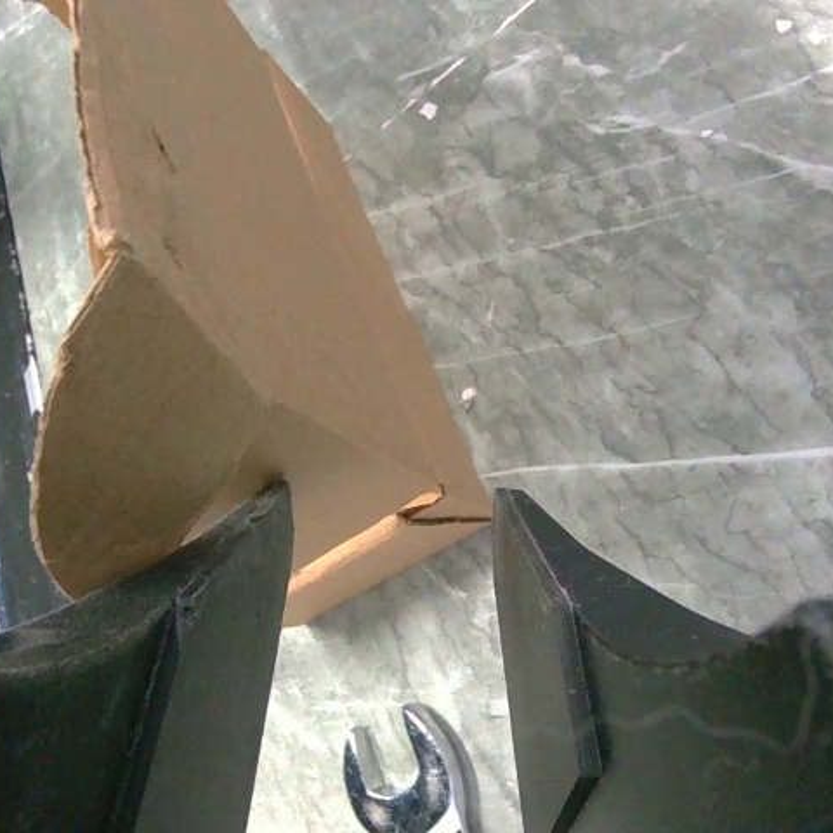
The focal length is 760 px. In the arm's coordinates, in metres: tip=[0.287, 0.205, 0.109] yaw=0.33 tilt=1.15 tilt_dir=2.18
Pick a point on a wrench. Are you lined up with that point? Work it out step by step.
Wrench: at (441, 797)
Where the gripper would land if lowered vertically: (576, 526)
Gap right in the image ≈ -0.047 m
Gap up in the image ≈ -0.083 m
Image right, in the arm's axes = (cos(yaw), sin(yaw)) = (cos(0.33), sin(0.33)) = (0.946, 0.324)
Image up, in the arm's axes = (-sin(yaw), cos(yaw)) = (-0.324, 0.946)
Move = gap right * image right + gap up * image up = -0.047 * (0.946, 0.324) + (-0.083) * (-0.324, 0.946) = (-0.018, -0.094) m
New position = tip + move = (0.287, 0.205) + (-0.018, -0.094) = (0.269, 0.111) m
Length of the move = sqrt((-0.018)^2 + (-0.094)^2) = 0.096 m
Lined up (within 0.02 m)? 0.096 >= 0.02, so no
